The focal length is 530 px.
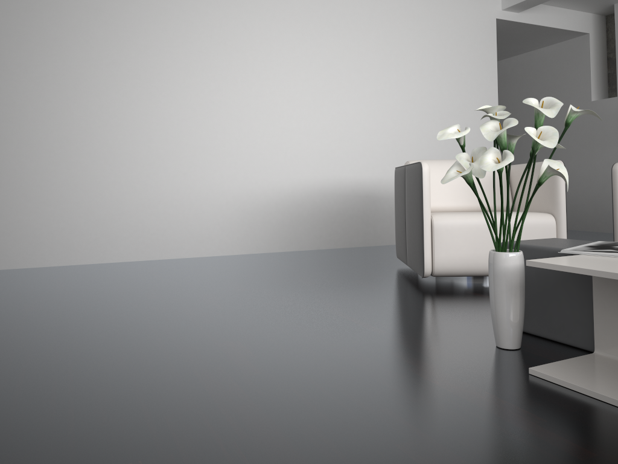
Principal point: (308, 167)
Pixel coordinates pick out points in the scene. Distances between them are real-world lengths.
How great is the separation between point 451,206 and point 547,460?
2.37 m

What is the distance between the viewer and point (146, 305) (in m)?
2.42

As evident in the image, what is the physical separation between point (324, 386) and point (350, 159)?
3400mm

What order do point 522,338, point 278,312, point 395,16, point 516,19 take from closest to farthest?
point 522,338 < point 278,312 < point 395,16 < point 516,19

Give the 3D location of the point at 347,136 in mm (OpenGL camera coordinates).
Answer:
(340, 278, -4718)

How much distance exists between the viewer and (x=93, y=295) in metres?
2.66

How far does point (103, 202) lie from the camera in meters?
3.86

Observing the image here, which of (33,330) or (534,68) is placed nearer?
(33,330)

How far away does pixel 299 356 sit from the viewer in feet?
5.45

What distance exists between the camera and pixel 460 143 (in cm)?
171

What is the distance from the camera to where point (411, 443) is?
109cm

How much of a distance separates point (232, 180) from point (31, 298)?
1892 millimetres

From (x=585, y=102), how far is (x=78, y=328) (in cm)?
594

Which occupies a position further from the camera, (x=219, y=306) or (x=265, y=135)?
(x=265, y=135)

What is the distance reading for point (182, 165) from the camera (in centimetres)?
411

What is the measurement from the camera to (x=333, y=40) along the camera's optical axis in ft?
15.4

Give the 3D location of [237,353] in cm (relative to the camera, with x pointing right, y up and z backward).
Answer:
(-23, -59, -170)

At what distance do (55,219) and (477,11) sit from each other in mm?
4330

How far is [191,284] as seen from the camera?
293 centimetres

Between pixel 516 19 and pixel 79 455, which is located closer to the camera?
pixel 79 455

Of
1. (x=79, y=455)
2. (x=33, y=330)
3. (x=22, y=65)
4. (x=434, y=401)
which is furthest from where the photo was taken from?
(x=22, y=65)

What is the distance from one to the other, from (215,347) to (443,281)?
1596 mm

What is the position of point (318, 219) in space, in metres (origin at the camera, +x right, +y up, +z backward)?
(0.09, -0.44, -4.57)
